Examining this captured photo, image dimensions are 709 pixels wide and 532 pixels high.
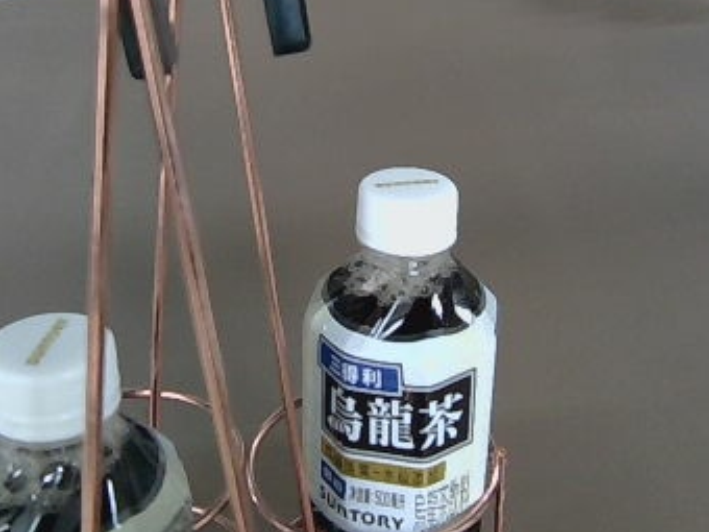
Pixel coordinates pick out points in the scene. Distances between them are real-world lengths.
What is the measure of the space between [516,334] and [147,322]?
23.2 centimetres

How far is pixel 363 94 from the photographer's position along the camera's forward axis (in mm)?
920

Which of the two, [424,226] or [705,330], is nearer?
[424,226]

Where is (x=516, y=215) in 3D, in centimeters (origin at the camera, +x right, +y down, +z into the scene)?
(11.7, -3.7, 69.9)

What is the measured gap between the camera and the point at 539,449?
49.8 centimetres

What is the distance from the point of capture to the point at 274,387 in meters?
0.557

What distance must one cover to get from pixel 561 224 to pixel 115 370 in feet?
1.652

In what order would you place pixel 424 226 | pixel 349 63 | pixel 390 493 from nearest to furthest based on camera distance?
1. pixel 424 226
2. pixel 390 493
3. pixel 349 63

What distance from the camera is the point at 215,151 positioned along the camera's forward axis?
2.749ft

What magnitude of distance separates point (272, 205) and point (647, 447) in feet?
1.159

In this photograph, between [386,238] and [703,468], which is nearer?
[386,238]

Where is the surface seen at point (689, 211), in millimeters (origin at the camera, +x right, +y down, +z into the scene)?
(236, -39, 685)

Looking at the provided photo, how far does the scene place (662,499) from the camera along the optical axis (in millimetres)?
464

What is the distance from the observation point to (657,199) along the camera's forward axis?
703mm

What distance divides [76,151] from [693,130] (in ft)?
1.758

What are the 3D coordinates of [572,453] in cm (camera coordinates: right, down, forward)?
(10.8, 9.3, 49.3)

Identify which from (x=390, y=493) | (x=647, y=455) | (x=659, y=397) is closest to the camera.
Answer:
(x=390, y=493)

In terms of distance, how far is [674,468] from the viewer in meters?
0.480

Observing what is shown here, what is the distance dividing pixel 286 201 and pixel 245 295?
0.424 ft

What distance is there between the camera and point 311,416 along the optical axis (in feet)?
1.023

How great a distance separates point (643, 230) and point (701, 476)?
0.234m

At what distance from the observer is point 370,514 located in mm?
308

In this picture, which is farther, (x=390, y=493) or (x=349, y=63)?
(x=349, y=63)
